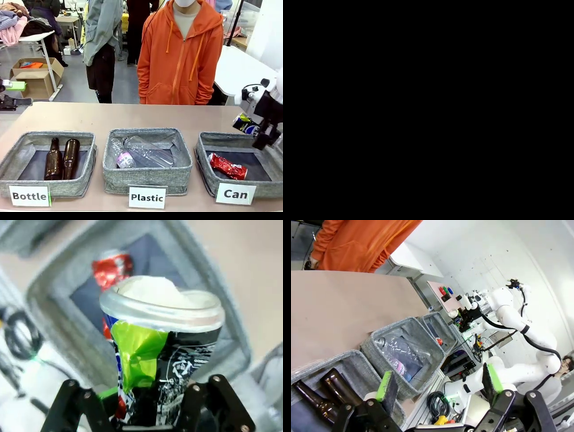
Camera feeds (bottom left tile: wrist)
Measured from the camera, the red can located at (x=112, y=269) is 8.4 inches away.
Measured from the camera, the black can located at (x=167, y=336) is 3.2 inches away.
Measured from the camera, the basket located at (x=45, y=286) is 9.2 inches away.
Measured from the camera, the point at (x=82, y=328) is 11.2 inches away.
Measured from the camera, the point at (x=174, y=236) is 8.8 inches away.
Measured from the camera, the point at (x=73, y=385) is 4.3 inches away.
